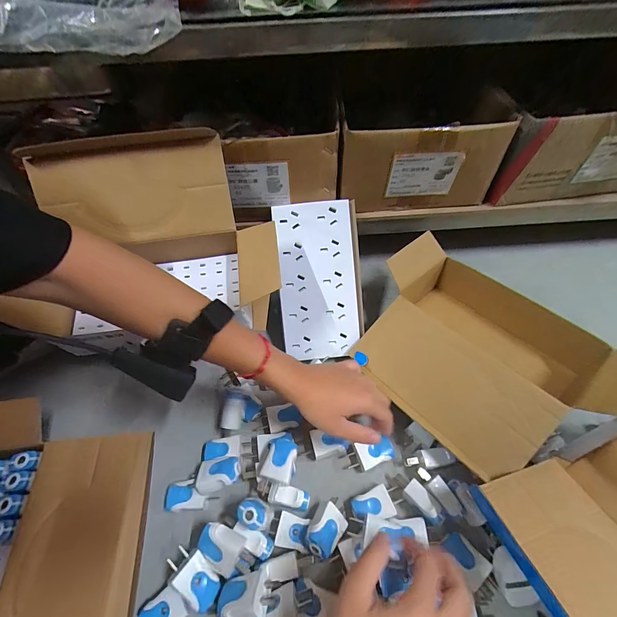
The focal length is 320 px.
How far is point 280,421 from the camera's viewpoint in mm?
396

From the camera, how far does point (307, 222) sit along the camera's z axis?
1.405ft

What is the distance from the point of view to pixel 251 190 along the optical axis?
0.41m

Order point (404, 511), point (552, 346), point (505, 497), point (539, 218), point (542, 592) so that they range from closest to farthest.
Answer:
point (542, 592) < point (505, 497) < point (404, 511) < point (552, 346) < point (539, 218)

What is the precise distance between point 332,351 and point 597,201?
451 millimetres

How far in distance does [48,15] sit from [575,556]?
23.39 inches

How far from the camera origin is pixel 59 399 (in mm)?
437

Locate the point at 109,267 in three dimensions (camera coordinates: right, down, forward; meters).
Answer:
(-0.143, -0.030, 0.227)

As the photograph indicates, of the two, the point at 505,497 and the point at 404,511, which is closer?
the point at 505,497

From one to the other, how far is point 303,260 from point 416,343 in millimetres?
185

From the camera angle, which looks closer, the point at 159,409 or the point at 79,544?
the point at 79,544

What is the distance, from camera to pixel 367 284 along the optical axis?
1.751ft

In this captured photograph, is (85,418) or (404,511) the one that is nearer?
(404,511)

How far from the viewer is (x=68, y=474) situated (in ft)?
1.05

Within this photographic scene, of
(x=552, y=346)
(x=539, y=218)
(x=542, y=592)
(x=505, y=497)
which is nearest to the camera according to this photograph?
(x=542, y=592)

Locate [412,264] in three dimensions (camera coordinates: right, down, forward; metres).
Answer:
(0.145, -0.061, 0.439)

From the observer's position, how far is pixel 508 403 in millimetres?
340

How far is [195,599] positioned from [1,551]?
0.22 metres

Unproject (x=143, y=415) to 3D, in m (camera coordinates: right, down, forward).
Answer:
(-0.219, 0.141, 0.418)

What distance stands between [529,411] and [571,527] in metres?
0.10

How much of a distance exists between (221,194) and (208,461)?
0.31 meters

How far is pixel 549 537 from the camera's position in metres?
0.27

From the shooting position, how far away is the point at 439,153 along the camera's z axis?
0.39 m
